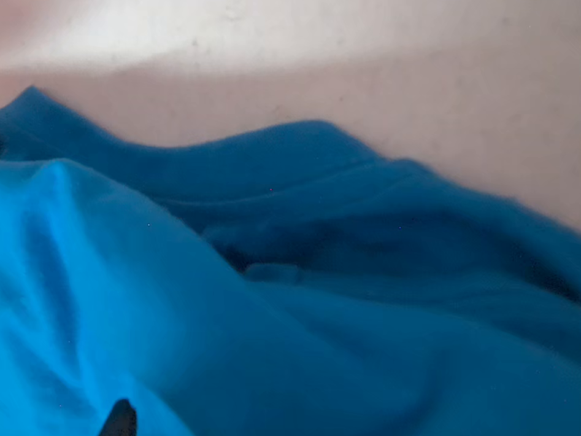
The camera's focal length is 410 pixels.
the point at (535, 24) range from camera ... 3.4 in
depth of the point at (142, 411) ... 4.9 in
the point at (110, 426)/the point at (217, 5) closer to camera ... the point at (110, 426)
the point at (142, 16) depth ... 4.8 in
